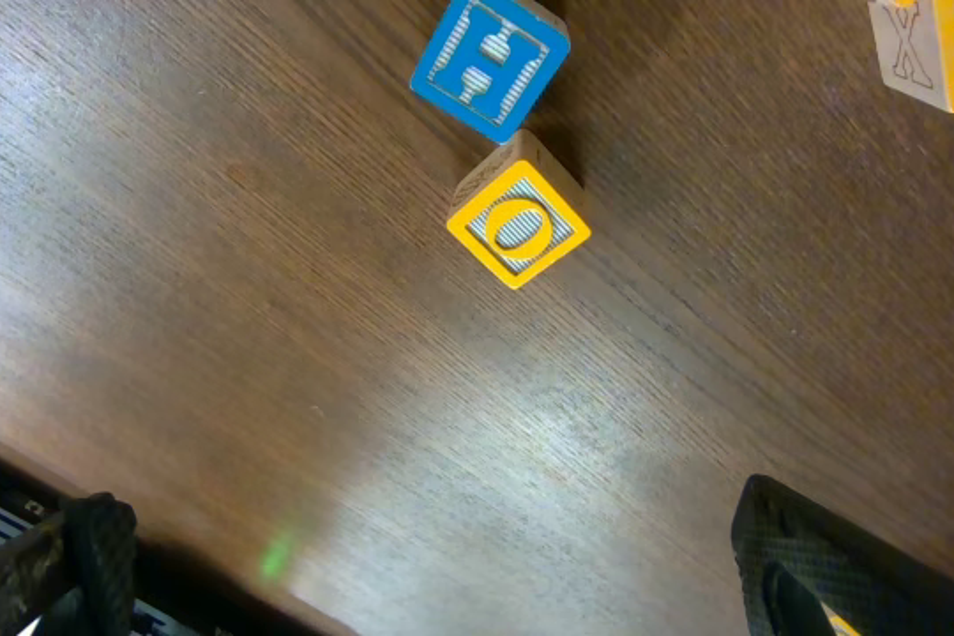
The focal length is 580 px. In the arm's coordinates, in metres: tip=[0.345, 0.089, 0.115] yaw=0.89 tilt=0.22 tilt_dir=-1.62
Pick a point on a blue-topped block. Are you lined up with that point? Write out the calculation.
Blue-topped block: pixel (499, 46)
Spot straight below the gripper: (469, 264)
Offset right in the picture ≈ 0.004 m
Offset up in the picture ≈ 0.060 m
Picture right, in the arm's axes = (cos(yaw), sin(yaw)) = (cos(0.89), sin(0.89)) = (0.629, 0.777)
Picture up, in the arm's axes = (-sin(yaw), cos(yaw)) = (-0.777, 0.629)
Move = offset right × picture right + offset up × picture up = 0.004 × (0.629, 0.777) + 0.060 × (-0.777, 0.629) = (-0.044, 0.041) m
New position = tip + move = (0.345, 0.089) + (-0.044, 0.041) = (0.301, 0.130) m
Length of the move = √((-0.044)² + 0.041²) = 0.060 m
Lined up (within 0.02 m)? 0.060 ≥ 0.02, so no
